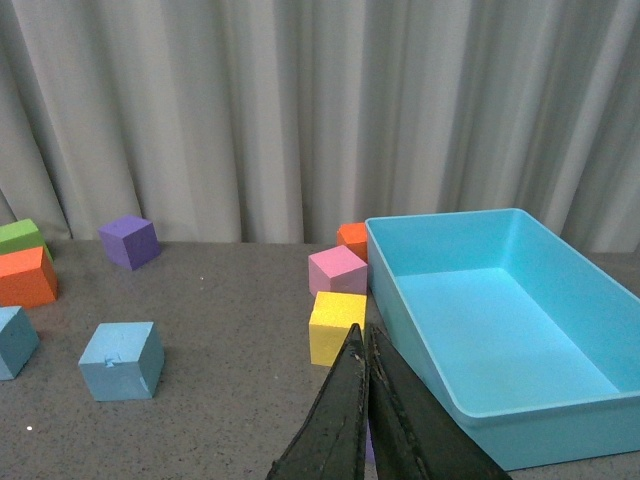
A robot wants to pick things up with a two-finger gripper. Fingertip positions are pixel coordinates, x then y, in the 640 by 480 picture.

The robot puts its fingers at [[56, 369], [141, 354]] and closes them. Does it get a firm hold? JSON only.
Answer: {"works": false, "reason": "finger_hits_object"}

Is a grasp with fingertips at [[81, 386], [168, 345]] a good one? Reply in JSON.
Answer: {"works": true}

